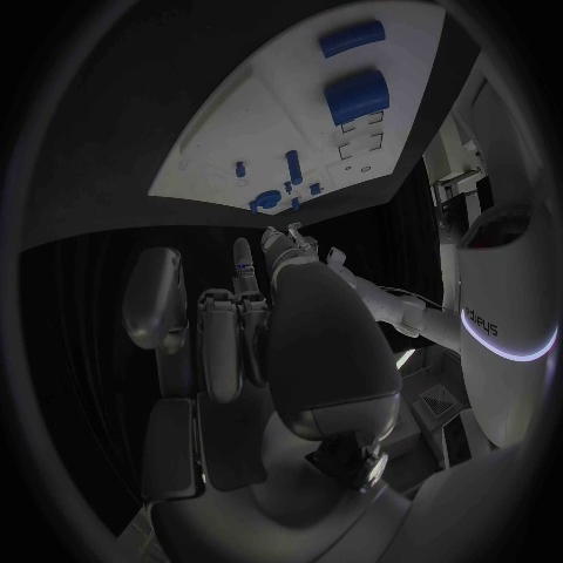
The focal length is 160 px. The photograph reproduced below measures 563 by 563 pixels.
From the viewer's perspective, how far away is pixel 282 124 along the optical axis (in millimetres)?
140

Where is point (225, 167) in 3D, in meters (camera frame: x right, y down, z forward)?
(-0.071, -0.125, 0.188)

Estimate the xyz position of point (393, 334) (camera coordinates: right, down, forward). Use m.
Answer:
(1.026, 0.386, 1.143)

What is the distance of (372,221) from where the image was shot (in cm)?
111.3

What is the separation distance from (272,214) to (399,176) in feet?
1.357

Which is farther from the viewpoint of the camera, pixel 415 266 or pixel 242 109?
pixel 415 266

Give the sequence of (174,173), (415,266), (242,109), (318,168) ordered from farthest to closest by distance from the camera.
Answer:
(415,266) → (318,168) → (174,173) → (242,109)

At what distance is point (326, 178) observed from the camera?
314 millimetres

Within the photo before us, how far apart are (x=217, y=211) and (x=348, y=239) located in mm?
1036

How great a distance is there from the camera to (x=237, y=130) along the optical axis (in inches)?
5.25

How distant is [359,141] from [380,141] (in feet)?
0.113

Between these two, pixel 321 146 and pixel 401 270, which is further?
pixel 401 270

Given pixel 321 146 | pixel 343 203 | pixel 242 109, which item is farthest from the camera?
pixel 343 203

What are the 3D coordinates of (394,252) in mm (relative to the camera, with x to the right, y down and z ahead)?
(988, -189, 1108)

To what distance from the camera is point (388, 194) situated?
1.599 feet

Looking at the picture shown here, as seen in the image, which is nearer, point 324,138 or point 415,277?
point 324,138

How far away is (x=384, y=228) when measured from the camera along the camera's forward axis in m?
1.116

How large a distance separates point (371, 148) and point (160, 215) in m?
0.414

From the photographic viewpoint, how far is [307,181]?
12.15 inches

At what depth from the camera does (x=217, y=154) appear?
0.519 ft

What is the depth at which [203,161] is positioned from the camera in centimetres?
16.0

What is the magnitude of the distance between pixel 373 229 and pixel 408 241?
355 mm

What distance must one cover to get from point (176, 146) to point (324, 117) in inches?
7.07
